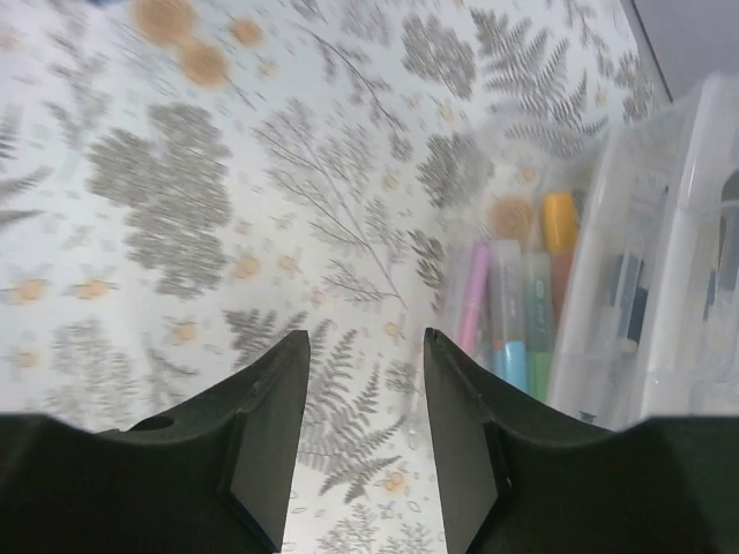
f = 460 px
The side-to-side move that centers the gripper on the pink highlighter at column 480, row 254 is 3 inches to the right.
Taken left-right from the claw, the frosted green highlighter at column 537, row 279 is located 5 inches to the right.
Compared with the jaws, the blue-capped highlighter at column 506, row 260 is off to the right.
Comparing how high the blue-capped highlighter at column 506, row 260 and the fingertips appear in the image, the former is higher.
